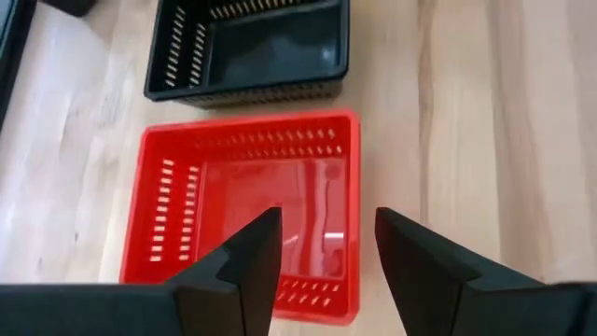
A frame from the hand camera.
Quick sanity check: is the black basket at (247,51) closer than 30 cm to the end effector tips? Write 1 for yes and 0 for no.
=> 1
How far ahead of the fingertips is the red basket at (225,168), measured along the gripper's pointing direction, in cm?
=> 13.9 cm
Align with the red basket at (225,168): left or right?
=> left
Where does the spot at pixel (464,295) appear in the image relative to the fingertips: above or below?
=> below
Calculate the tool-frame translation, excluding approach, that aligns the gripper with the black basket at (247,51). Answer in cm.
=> left: 5.9 cm; up: 6.4 cm
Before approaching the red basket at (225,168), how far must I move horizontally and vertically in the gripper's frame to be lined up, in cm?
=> left: 7.3 cm; down: 2.8 cm
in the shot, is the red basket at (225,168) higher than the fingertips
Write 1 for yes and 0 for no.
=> 1
